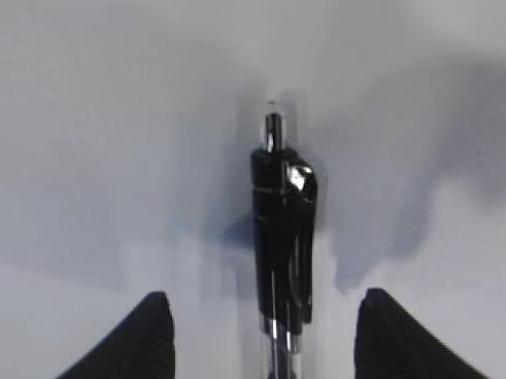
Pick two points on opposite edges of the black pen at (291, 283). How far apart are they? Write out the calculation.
Actual size ~ 1.4 cm
Endpoints: (257, 285), (311, 283)
Size in the image = sqrt((311 - 257)**2 + (285 - 283)**2) = 54 px
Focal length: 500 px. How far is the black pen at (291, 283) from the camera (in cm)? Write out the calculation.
Depth = focal length * actual size / size in the image = 500 * 1.4 / 54 = 13.0 cm
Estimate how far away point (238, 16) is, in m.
0.112
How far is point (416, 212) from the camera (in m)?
0.128
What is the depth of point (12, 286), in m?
0.137
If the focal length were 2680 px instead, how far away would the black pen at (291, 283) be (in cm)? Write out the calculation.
Depth = focal length * actual size / size in the image = 2680 * 1.4 / 54 = 69.5 cm
